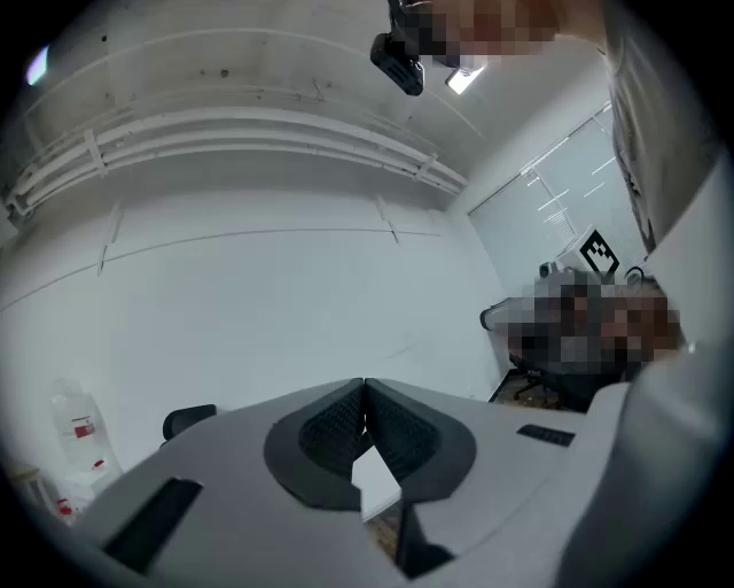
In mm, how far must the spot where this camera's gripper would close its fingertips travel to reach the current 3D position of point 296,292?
992

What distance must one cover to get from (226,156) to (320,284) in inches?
59.35

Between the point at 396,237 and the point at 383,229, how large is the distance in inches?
5.52

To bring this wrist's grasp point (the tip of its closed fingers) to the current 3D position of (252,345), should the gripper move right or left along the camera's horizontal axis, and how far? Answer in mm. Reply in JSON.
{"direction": "left", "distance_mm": 607}

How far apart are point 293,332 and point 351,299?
0.430 m

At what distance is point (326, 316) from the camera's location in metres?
1.038

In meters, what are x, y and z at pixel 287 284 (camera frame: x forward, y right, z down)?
(0.995, -0.473, -0.056)

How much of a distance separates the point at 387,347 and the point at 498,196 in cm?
212.7

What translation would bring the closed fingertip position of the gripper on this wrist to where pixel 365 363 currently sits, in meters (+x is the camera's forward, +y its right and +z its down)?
(0.937, -0.008, 0.389)

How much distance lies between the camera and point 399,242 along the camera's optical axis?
154.2 cm

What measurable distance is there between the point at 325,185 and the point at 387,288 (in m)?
1.083

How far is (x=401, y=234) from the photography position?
1598 millimetres

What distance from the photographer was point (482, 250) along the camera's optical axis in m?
2.066

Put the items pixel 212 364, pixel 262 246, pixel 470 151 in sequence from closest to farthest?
pixel 212 364, pixel 262 246, pixel 470 151

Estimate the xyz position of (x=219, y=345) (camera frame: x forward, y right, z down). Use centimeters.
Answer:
(72.9, -76.3, 27.1)

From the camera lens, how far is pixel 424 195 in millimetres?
2111

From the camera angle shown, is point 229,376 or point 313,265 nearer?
point 229,376

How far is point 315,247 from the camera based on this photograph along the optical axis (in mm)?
1159

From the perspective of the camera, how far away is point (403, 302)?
1329 millimetres

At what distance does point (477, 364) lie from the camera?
1501mm

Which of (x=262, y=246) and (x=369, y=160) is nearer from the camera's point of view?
(x=262, y=246)

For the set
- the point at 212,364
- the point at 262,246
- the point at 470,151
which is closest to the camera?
the point at 212,364

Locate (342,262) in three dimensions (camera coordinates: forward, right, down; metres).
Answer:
(1.213, -0.163, -0.222)

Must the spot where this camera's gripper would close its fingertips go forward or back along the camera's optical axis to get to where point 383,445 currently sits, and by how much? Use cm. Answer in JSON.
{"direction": "back", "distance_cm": 2.8}

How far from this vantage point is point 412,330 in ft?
4.199

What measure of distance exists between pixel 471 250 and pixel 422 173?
4.107 feet

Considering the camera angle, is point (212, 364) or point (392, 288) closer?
point (212, 364)
